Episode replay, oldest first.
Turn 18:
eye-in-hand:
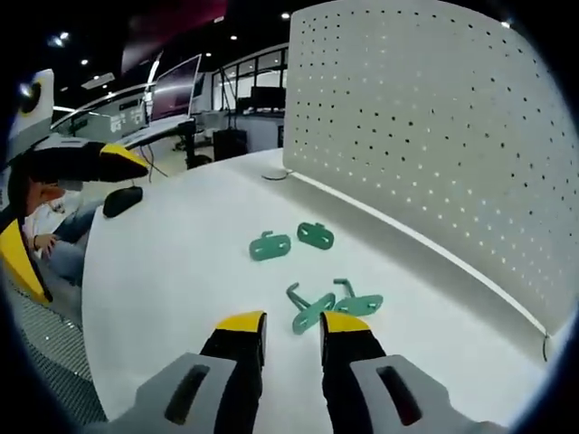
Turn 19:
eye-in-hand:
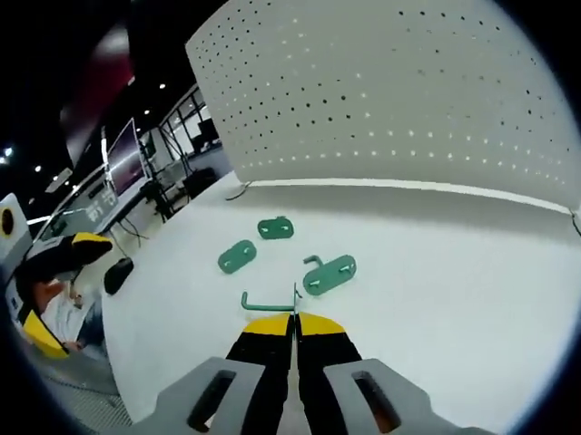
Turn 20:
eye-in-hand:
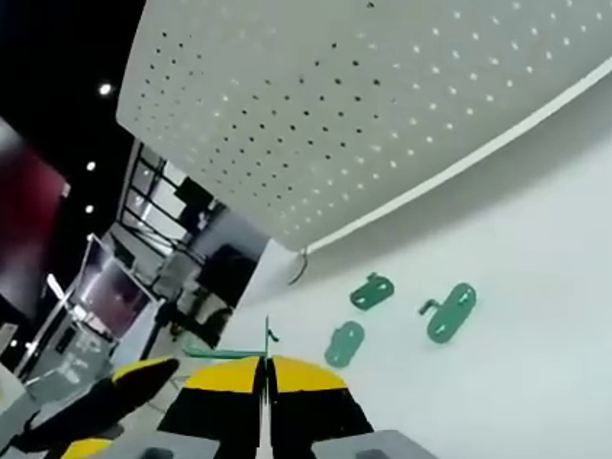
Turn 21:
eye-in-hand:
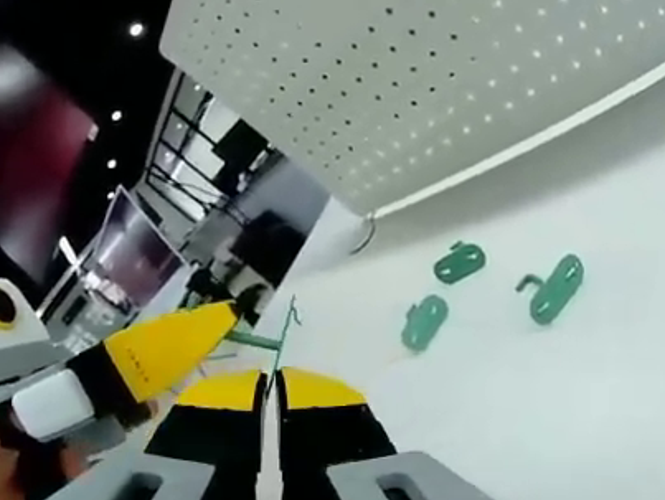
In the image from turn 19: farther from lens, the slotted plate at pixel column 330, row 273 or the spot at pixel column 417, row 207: the spot at pixel column 417, row 207
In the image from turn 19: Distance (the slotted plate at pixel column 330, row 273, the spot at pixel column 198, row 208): 0.375 metres
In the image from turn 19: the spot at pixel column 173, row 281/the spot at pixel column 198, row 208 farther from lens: the spot at pixel column 198, row 208
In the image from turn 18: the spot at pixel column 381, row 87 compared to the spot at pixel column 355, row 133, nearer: the spot at pixel column 381, row 87
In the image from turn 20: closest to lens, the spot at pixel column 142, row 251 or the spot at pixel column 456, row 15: the spot at pixel column 456, row 15
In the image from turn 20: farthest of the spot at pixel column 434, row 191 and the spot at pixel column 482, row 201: the spot at pixel column 434, row 191
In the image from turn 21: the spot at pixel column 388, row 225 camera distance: 0.428 metres
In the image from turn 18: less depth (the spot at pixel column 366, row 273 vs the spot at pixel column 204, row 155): the spot at pixel column 366, row 273
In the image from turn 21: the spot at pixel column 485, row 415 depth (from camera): 0.175 metres
